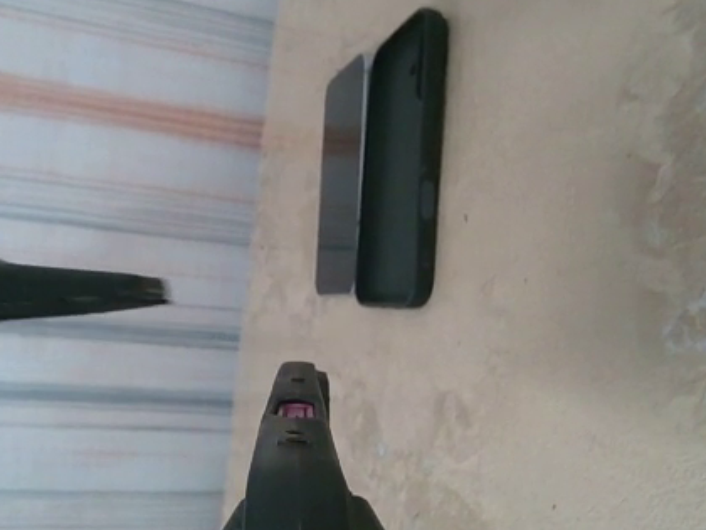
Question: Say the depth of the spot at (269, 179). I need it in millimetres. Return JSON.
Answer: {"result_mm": 618}

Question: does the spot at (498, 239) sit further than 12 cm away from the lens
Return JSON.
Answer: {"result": true}

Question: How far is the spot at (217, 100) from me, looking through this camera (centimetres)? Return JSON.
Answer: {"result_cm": 70.3}

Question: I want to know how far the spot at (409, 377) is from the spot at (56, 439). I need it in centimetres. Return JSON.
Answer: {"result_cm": 48.8}

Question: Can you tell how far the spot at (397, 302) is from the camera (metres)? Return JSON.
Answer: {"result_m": 0.342}

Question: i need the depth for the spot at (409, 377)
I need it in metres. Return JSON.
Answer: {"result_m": 0.334}

